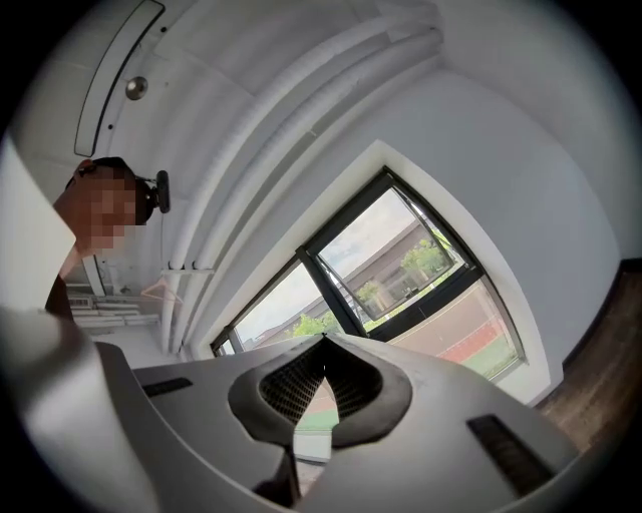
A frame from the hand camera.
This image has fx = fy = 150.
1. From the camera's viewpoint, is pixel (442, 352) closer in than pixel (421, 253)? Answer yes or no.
Yes.
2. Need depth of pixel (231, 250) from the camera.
The estimated depth of pixel (231, 250) from the camera is 114.0 cm.
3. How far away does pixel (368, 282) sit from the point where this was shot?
In this image, the depth of pixel (368, 282) is roughly 122.0 cm.
